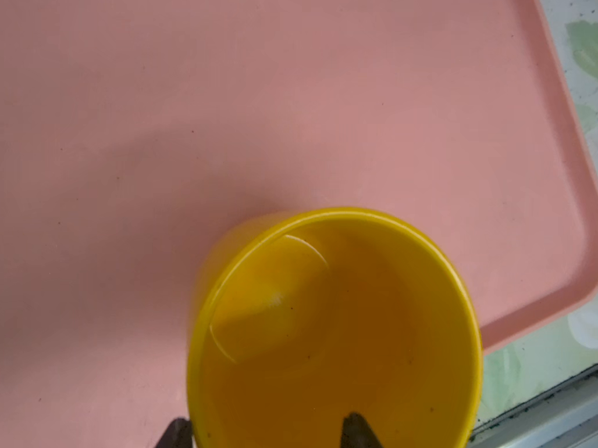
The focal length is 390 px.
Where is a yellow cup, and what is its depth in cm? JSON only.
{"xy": [308, 323], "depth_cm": 19.1}
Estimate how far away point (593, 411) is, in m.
0.229
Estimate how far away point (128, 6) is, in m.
0.192
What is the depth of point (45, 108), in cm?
18.5
